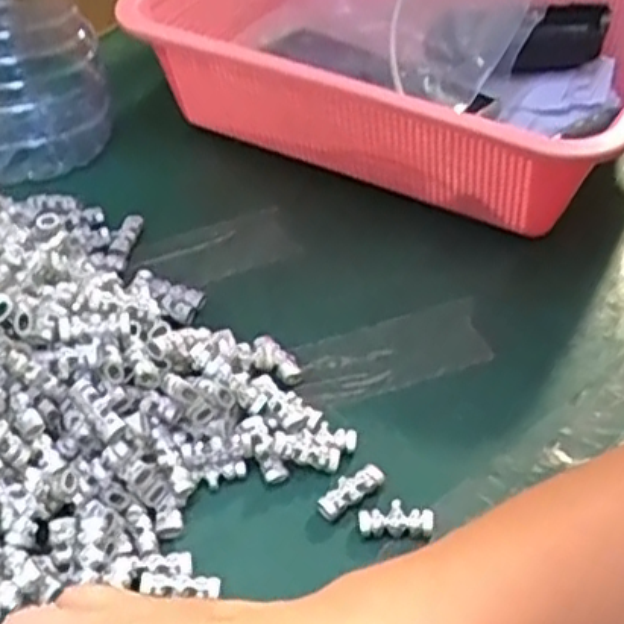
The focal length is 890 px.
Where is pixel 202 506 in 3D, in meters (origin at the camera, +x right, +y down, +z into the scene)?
(-0.046, 0.081, 0.370)

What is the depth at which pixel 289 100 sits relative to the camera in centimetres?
49.2

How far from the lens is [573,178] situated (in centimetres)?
42.3

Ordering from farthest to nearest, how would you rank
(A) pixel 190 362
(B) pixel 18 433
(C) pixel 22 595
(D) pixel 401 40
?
(D) pixel 401 40
(A) pixel 190 362
(B) pixel 18 433
(C) pixel 22 595

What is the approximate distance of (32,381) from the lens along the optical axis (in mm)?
365

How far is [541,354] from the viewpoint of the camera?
1.426ft

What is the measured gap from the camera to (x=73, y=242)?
479mm

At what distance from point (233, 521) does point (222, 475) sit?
2.0cm

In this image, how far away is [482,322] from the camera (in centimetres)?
44.7

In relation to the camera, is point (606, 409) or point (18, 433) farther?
point (606, 409)

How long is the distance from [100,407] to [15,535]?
59 mm

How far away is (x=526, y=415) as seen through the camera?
406 millimetres

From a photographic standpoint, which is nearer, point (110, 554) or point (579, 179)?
point (110, 554)

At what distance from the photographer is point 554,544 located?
11.20 inches

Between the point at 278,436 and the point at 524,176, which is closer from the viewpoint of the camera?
the point at 278,436

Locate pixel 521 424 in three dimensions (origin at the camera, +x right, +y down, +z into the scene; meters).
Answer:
(0.095, 0.051, 0.402)

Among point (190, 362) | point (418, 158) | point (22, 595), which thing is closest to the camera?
point (22, 595)

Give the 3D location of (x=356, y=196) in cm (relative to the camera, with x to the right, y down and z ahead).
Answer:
(2.6, -6.7, 52.4)

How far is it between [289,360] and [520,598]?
183 millimetres

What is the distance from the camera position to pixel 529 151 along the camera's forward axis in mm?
417

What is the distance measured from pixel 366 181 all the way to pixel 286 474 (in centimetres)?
20.3

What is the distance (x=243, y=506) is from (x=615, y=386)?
18.2cm

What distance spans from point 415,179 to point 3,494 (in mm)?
267
